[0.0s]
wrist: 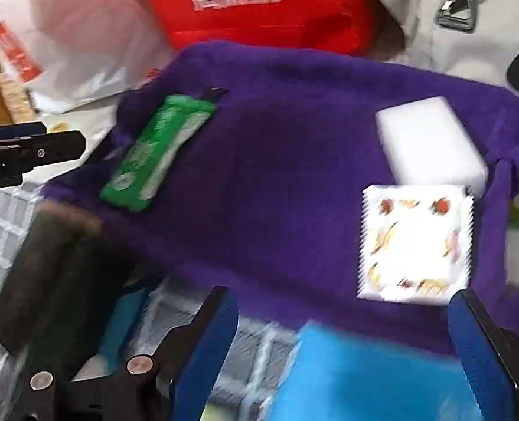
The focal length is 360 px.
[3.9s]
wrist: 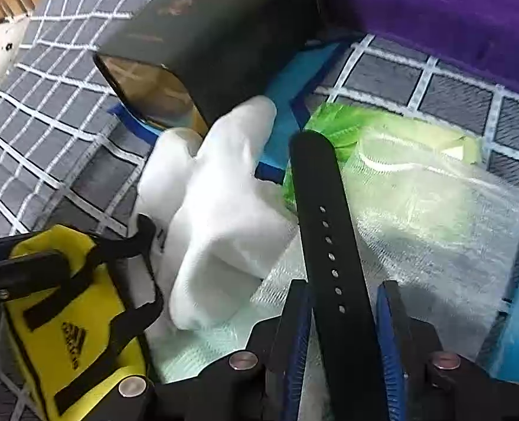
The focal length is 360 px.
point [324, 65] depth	20.0cm
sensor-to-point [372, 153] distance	13.7cm
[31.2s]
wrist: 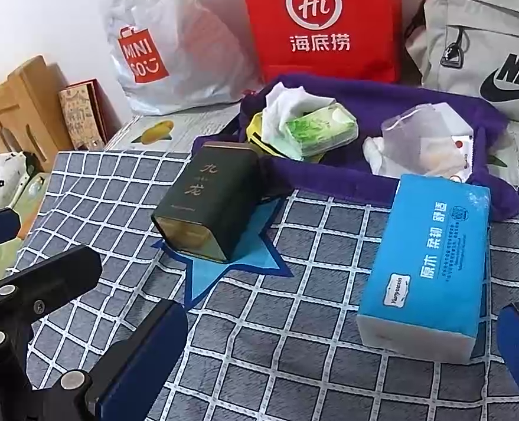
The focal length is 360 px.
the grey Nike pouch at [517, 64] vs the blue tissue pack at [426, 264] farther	The grey Nike pouch
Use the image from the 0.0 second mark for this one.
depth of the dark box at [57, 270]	21.6cm
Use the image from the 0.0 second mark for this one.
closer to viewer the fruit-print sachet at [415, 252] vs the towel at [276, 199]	The fruit-print sachet
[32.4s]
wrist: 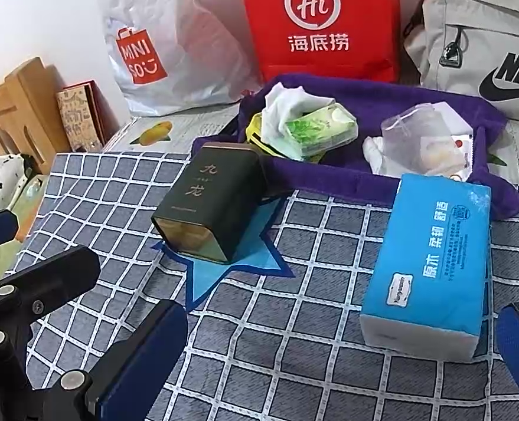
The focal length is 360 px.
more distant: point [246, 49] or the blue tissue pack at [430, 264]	Point [246, 49]
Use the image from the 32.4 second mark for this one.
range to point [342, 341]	28.1cm
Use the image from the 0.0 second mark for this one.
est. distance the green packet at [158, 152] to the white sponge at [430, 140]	22.7cm
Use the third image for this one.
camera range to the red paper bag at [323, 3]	46.1cm
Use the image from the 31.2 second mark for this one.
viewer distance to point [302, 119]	43.1cm
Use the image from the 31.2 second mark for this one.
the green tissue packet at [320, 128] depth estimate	40.8cm
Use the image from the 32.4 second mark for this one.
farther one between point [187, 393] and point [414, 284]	Point [187, 393]
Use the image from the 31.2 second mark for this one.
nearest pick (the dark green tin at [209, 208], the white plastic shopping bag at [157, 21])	The dark green tin
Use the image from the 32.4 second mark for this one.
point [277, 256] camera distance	36.5cm
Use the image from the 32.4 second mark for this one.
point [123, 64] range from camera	57.8cm
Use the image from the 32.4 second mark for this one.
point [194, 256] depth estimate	39.4cm
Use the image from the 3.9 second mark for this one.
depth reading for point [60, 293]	15.6cm
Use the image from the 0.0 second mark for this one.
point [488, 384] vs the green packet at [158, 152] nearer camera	Point [488, 384]
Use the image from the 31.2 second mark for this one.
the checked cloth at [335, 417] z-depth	24.2cm
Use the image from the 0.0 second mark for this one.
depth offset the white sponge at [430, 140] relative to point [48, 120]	-25.5cm
